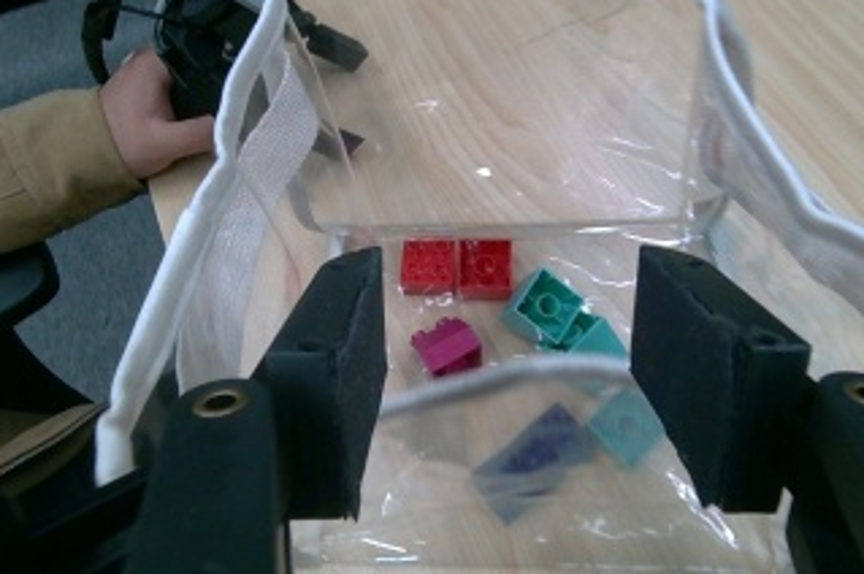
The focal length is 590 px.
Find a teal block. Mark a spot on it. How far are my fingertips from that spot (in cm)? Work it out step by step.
Where the fingertips would meet: at (508, 283), depth ≈ 11.2 cm
Teal block: at (540, 310), depth ≈ 33.0 cm
Forward = object depth − fingertip depth = 33.0 − 11.2 = 21.8 cm
Right of the fingertips ≈ 3.5 cm
Down from the fingertips ≈ 2.8 cm
Straight-line distance = √(forward² + right² + down²) = √(21.8² + 3.5² + 2.8²) = 22.3 cm
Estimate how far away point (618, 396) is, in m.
0.325
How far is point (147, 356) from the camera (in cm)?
14.3
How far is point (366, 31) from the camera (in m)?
0.466
